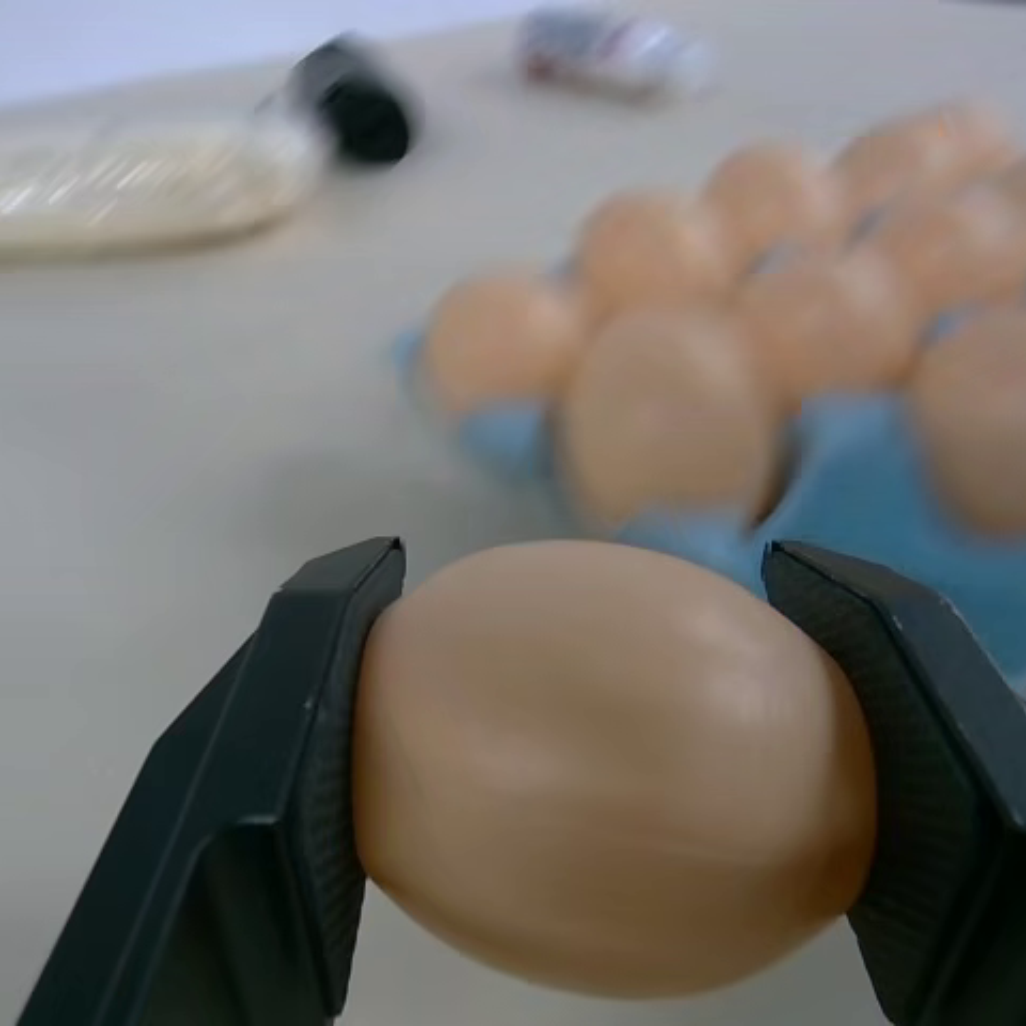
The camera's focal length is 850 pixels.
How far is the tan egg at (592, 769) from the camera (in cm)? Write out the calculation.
Real size ≈ 4.3 cm
Opposite edges: (353, 769), (873, 769)
Size in pixels = 873 - 353 = 520 px
Depth = focal length * real size / size in pixels = 850 * 4.3 / 520 = 7.0 cm
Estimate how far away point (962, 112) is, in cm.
25.5
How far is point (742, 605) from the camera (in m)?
0.08
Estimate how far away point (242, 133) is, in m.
0.32
